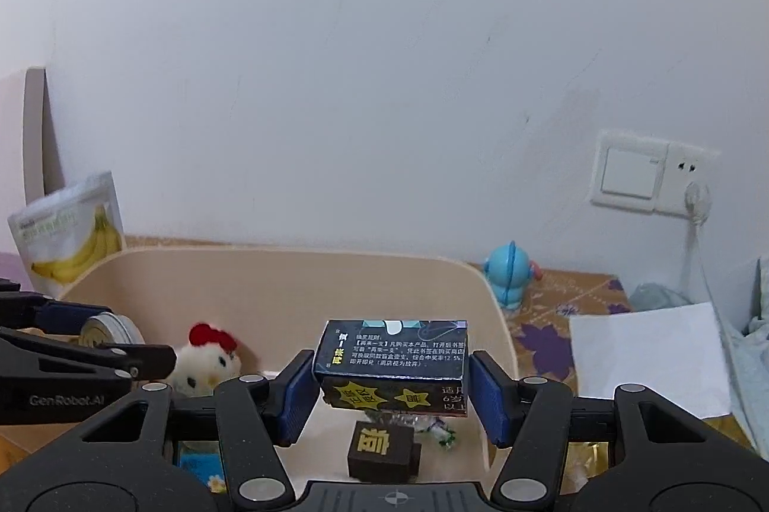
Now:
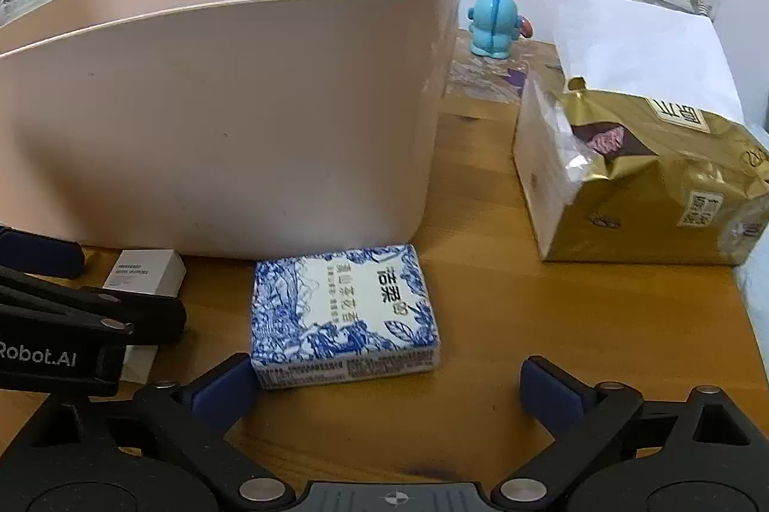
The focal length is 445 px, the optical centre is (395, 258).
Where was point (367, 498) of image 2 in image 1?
on the gripper
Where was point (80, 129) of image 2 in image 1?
out of view
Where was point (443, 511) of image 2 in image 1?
on the gripper
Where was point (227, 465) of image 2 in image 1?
on the gripper
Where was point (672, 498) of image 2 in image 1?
on the gripper
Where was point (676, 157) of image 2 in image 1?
hidden
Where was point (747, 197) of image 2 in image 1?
hidden
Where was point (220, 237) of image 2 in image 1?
out of view
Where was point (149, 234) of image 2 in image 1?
out of view
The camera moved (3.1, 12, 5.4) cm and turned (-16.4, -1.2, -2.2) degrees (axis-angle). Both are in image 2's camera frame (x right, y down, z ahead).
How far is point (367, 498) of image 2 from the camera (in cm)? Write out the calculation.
In image 1: it moves with the camera, so can't triangulate
Depth by eye ≈ 5.6 cm
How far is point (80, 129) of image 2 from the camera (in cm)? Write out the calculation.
In image 1: out of view, so can't triangulate
Depth by eye ≈ 12.5 cm
